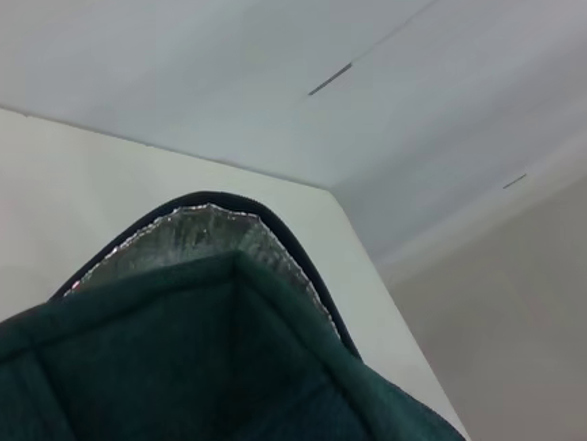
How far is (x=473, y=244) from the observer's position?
150.9cm

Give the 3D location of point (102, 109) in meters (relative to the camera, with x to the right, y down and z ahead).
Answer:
(-0.127, -0.074, 0.541)

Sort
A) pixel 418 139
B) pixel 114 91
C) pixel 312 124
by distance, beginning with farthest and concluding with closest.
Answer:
1. pixel 418 139
2. pixel 312 124
3. pixel 114 91

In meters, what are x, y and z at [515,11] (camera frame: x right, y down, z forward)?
(0.182, -0.173, 0.703)

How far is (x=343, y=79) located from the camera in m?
0.670

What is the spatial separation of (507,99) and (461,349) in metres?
0.724

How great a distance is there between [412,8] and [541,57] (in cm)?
26.9

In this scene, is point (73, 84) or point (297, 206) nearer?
point (73, 84)

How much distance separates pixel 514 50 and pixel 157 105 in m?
0.373

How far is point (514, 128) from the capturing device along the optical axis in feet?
3.339

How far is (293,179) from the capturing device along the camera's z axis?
840 mm

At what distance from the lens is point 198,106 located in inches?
23.62

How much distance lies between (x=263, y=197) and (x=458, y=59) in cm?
21.1

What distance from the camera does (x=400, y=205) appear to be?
3.652ft

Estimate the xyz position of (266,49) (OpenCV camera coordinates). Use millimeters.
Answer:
(-19, -118, 568)

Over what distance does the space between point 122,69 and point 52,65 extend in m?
0.050

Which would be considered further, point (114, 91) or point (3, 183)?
point (114, 91)

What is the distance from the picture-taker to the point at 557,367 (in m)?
1.482

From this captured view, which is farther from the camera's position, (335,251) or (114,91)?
(335,251)

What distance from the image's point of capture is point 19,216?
44.5 centimetres

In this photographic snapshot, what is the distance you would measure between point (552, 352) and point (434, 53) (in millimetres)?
922

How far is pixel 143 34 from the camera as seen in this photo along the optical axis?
485mm

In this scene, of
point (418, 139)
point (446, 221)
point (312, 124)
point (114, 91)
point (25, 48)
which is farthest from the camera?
point (446, 221)
